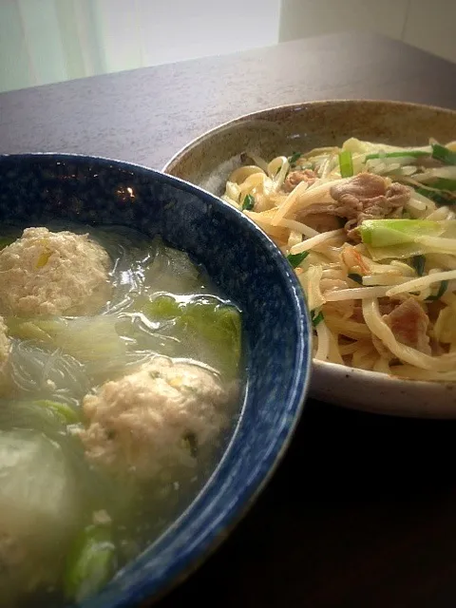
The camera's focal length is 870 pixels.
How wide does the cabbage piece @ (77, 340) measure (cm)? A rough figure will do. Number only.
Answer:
2
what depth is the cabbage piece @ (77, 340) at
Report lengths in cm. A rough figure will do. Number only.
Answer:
28
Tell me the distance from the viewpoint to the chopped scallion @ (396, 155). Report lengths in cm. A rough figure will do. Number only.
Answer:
43
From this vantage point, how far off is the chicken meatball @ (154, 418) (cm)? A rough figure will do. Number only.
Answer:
25
